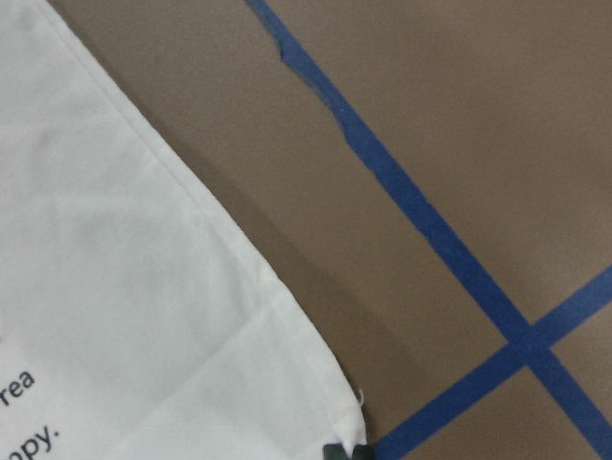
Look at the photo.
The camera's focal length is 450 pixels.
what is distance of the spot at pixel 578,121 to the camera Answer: Depth: 163 mm.
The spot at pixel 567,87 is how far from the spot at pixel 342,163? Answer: Roughly 87 mm in a straight line.
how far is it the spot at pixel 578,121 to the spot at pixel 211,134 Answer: Straight line: 138 mm.
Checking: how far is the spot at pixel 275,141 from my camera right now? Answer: About 176 mm from the camera.
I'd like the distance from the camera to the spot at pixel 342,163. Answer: Estimated at 173 mm.
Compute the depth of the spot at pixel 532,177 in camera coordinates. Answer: Estimated at 165 mm.
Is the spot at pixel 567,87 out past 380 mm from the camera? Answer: no
